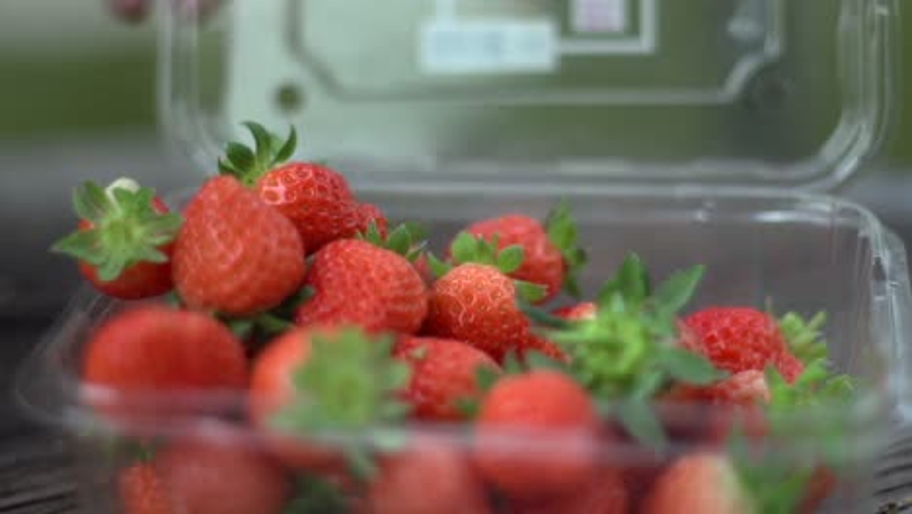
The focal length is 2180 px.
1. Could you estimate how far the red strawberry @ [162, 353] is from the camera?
43.0 cm
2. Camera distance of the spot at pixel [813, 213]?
62.0 cm
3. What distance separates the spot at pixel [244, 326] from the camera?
46.2 cm
